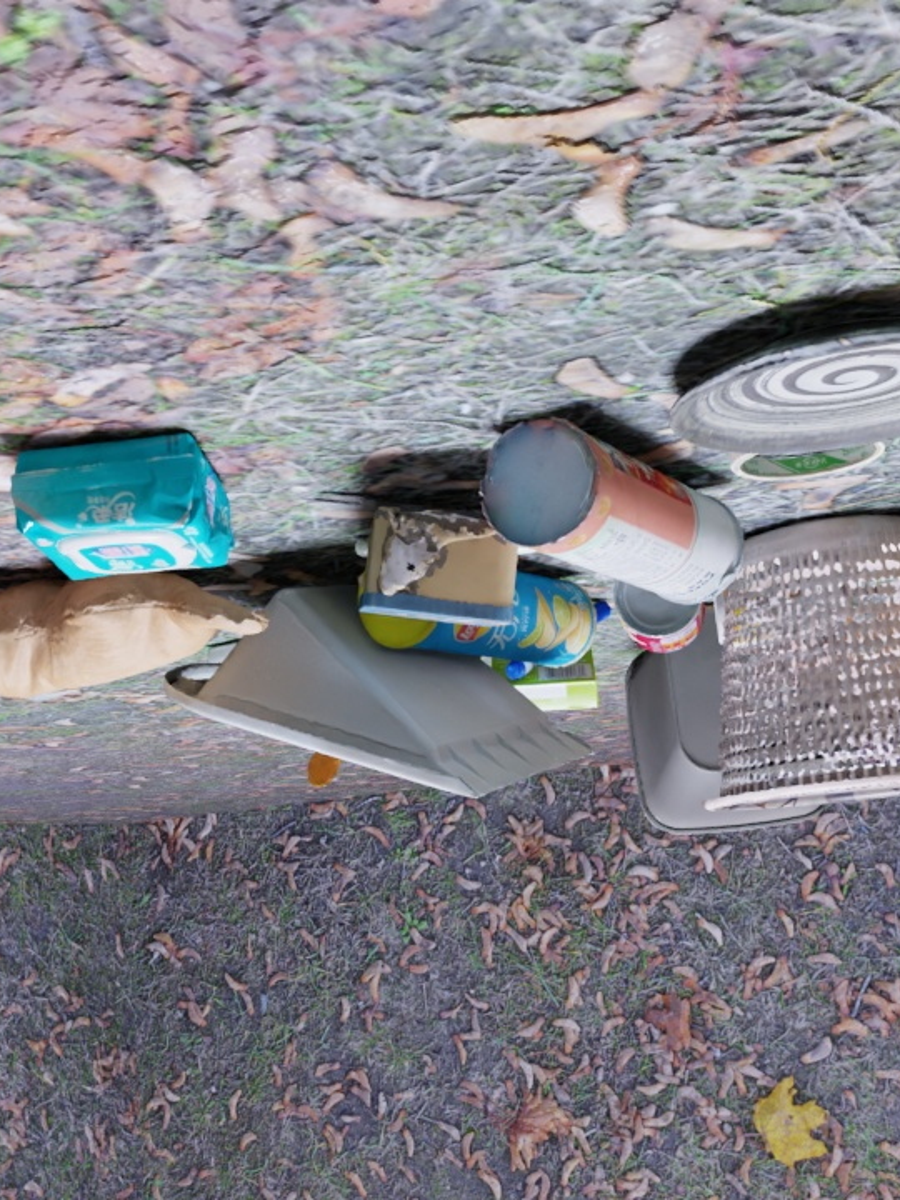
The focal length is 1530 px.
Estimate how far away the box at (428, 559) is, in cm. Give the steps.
Edges: (360, 578), (516, 578)
Real size across the view ≈ 9.3 cm
Apparent size = 516 − 360 = 156 px
Distance = focal length × real size / apparent size = 1530 × 9.3 / 156 = 91.2 cm
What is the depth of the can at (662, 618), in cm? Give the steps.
Edges: (610, 604), (700, 628)
Real size across the view ≈ 7.1 cm
Apparent size = √((700 − 610)² + (628 − 604)²) = 93 px
Distance = focal length × real size / apparent size = 1530 × 7.1 / 93 = 116.8 cm
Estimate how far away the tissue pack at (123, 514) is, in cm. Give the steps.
Edges: (16, 523), (229, 499)
Real size across the view ≈ 11.2 cm
Apparent size = √((229 − 16)² + (523 − 499)²) = 214 px
Distance = focal length × real size / apparent size = 1530 × 11.2 / 214 = 80.1 cm
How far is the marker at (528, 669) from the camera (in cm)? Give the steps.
Edges: (512, 681), (610, 609)
Real size across the view ≈ 10.0 cm
Apparent size = √((610 − 512)² + (681 − 609)²) = 122 px
Distance = focal length × real size / apparent size = 1530 × 10.0 / 122 = 125.4 cm
